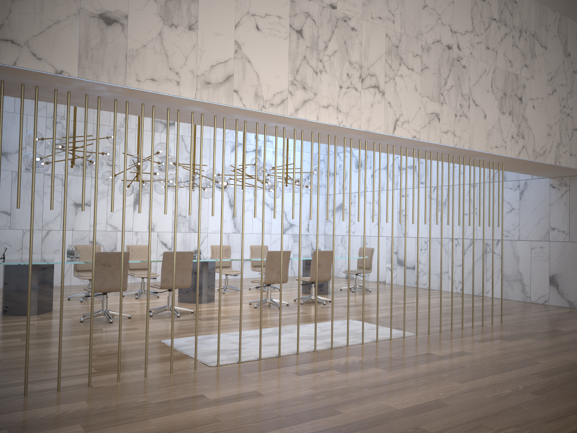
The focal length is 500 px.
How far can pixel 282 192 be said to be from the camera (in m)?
5.34

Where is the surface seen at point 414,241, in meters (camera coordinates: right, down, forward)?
(3.18, 0.63, 12.63)

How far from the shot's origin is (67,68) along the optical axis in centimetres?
387

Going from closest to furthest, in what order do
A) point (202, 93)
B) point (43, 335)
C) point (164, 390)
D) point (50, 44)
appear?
point (50, 44) → point (164, 390) → point (202, 93) → point (43, 335)

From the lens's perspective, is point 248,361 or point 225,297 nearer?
point 248,361

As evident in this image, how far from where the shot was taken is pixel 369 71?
571cm

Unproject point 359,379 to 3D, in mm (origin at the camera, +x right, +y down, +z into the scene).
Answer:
(646, 1484, 4561)

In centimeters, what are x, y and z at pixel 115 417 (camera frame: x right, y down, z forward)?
(-122, 141, 352)

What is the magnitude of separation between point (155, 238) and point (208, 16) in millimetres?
8661

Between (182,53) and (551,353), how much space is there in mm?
5148

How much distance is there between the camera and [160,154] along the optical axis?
823 cm

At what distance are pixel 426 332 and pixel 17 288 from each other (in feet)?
19.6

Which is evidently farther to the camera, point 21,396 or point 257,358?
point 257,358

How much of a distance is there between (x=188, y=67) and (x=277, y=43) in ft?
3.41

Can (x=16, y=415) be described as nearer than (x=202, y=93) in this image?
Yes

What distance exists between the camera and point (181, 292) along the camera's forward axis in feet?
29.8

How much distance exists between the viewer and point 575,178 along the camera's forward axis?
9470 millimetres

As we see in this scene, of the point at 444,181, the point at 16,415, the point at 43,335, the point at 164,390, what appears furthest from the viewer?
the point at 444,181

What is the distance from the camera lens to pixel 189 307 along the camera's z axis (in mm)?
8533

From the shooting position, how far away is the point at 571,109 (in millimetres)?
8379

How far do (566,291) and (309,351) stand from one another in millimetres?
6447

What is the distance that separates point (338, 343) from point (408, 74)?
335 cm

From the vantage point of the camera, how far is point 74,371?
462 cm
